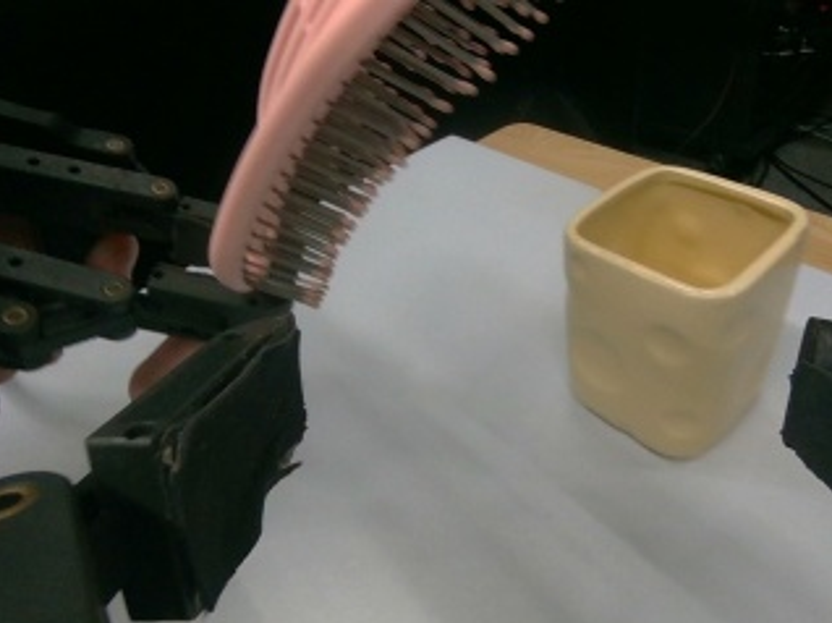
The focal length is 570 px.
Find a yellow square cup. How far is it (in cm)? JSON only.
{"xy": [684, 299], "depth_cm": 21.0}
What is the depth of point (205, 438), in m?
0.06
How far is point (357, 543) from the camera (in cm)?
27.0
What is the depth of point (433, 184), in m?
0.52
